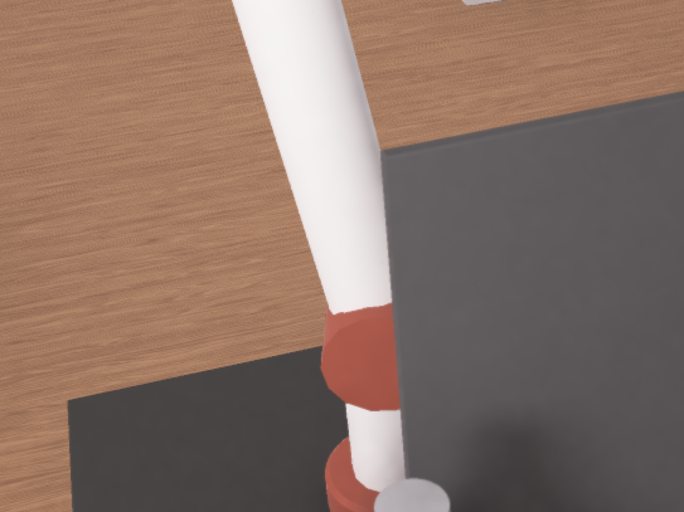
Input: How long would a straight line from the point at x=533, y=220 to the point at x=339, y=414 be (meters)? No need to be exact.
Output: 0.53m
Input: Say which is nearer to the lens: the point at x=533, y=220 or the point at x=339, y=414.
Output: the point at x=533, y=220
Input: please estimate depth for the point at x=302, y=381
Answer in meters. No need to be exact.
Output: 1.02m
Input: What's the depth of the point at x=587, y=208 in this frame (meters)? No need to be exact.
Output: 0.48m
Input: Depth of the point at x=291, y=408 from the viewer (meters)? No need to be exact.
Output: 0.99m
